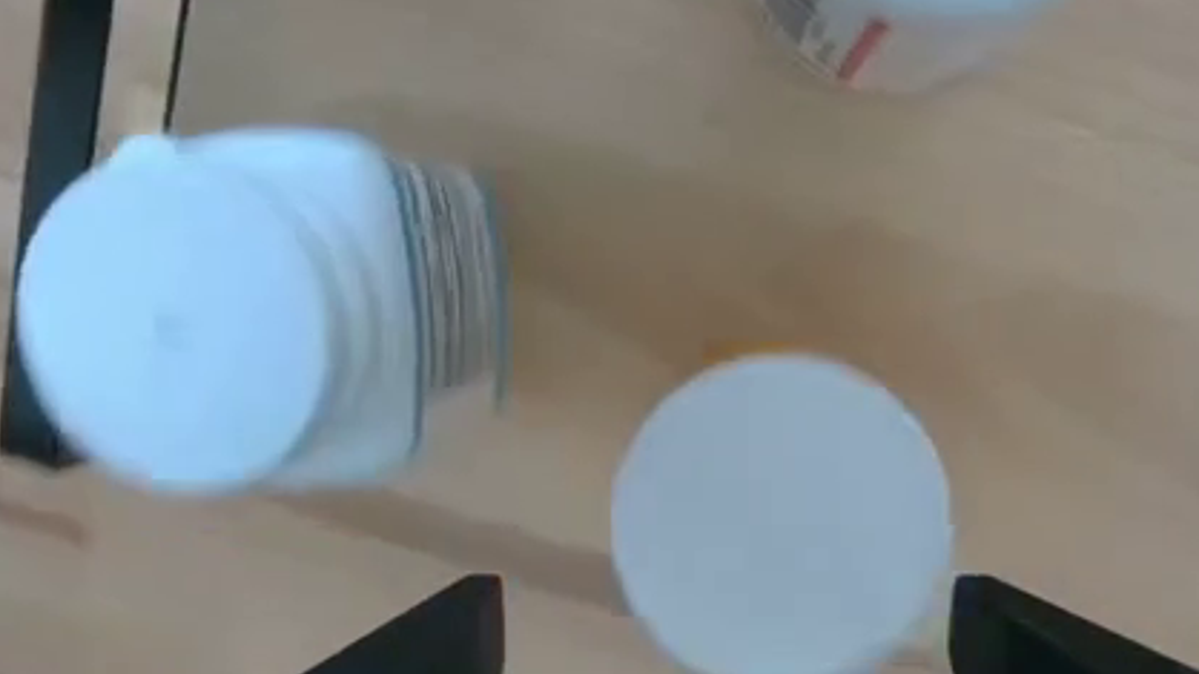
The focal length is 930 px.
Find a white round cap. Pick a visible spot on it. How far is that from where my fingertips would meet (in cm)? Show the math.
Where the fingertips would meet: pixel (739, 612), depth ≈ 10.9 cm
White round cap: pixel (781, 489), depth ≈ 12.3 cm
Ahead = object depth - fingertip depth = 12.3 - 10.9 = 1.4 cm
Right of the fingertips ≈ 0.7 cm
Down from the fingertips ≈ -1.4 cm
Total distance = √(ahead² + right² + down²) = √(1.4² + 0.7² + (-1.4)²) = 2.1 cm
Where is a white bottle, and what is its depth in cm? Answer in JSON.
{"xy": [259, 314], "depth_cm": 10.5}
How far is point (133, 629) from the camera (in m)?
0.381
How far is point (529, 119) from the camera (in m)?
0.178
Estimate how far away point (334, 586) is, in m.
0.368
